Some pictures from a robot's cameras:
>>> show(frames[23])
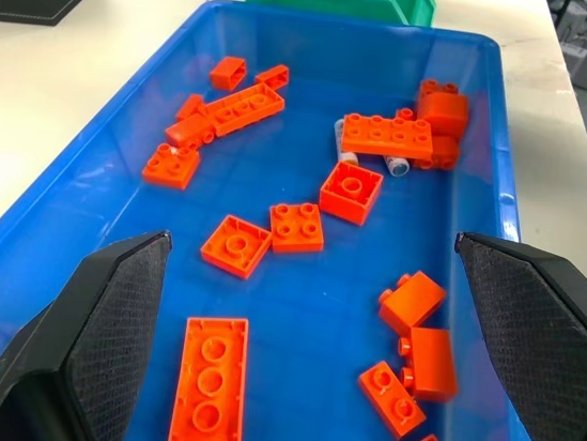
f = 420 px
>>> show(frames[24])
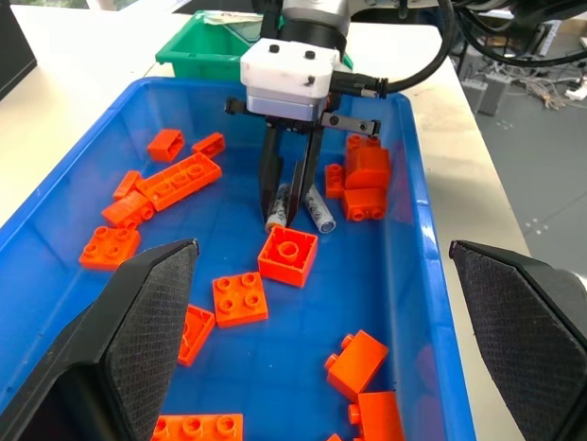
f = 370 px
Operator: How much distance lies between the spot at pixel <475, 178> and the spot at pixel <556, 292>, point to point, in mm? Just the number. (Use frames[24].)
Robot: 296
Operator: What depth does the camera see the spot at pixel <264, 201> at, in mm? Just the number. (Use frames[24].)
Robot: 272
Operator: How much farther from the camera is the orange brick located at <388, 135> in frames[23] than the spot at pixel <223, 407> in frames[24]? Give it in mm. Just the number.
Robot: 96
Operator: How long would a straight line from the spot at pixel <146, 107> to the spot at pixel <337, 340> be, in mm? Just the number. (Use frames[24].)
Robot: 251
